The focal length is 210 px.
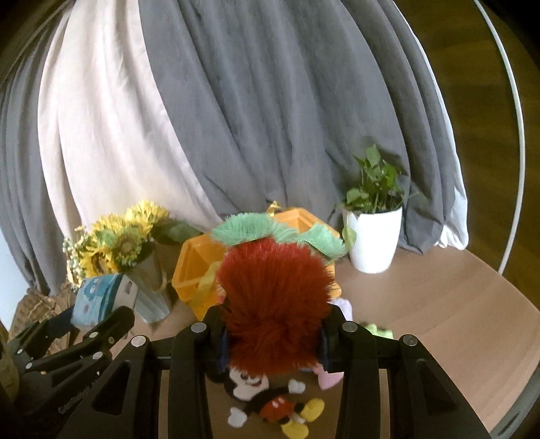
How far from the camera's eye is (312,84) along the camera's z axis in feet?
1.393

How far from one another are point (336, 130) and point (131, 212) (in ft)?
1.679

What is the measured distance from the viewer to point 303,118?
1.251 feet

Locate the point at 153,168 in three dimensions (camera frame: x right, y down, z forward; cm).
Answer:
(-27.4, -14.5, 40.3)

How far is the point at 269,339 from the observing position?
0.077 m

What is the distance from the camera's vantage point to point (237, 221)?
4.40 inches

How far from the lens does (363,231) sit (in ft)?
1.261

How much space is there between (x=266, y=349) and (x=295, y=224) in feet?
1.386

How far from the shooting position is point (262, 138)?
1.437ft

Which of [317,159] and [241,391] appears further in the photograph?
[317,159]

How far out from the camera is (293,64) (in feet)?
1.059

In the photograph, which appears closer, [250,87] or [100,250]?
[100,250]

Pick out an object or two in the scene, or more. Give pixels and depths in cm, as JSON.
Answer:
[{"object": "vase", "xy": [150, 290], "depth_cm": 37.8}, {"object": "Mickey plush", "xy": [267, 402], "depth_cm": 19.6}, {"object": "white potted plant", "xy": [373, 233], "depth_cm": 37.9}, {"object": "box", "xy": [196, 270], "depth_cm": 40.5}]

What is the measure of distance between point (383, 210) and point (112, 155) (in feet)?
2.156

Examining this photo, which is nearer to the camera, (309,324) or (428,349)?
(309,324)

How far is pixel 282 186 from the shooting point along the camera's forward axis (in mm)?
506

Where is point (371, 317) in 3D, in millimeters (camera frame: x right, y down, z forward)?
(179, 156, 326)

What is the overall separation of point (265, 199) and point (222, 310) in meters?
0.444
